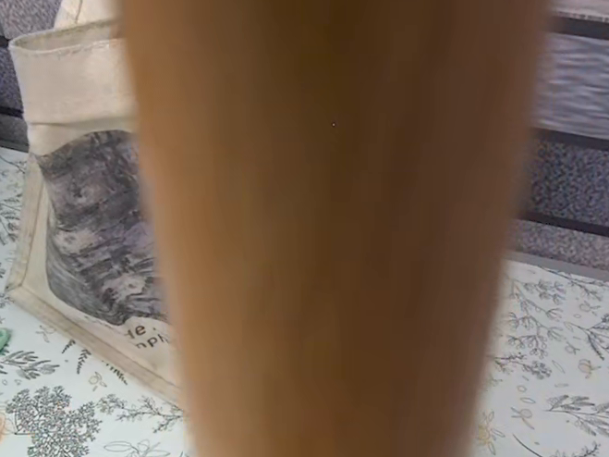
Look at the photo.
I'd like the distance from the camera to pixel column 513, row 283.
The depth is 59.2 centimeters.
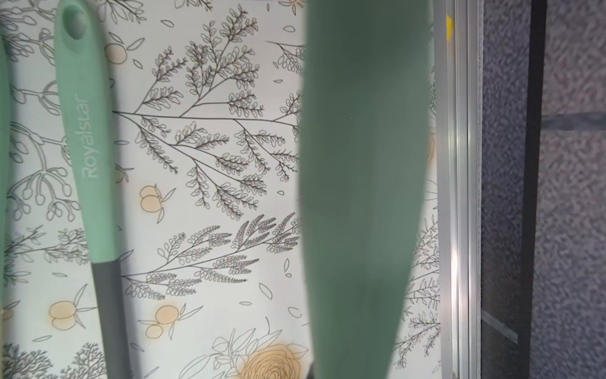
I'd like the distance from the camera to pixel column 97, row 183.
The depth is 16.4 centimeters.
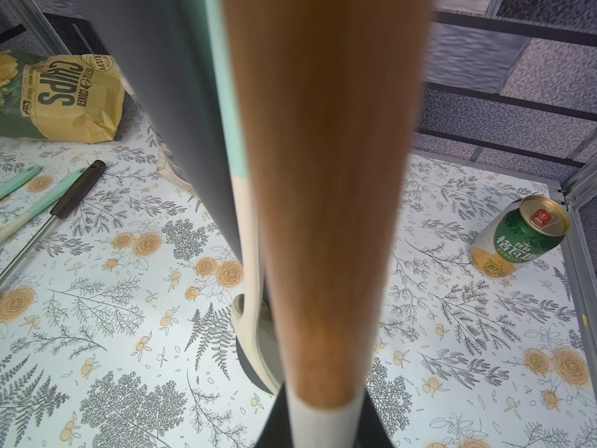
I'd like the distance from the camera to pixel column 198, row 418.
The depth is 29.7 centimeters.
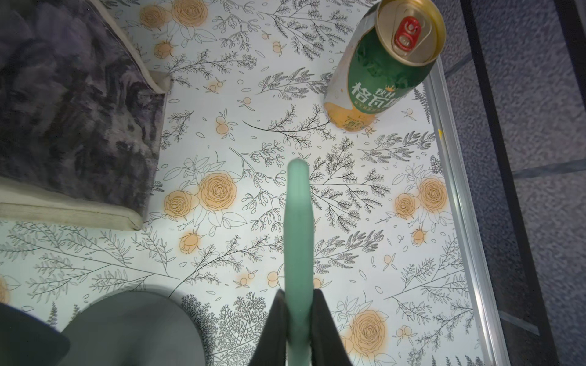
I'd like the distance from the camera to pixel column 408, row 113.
The depth is 27.3 centimeters.
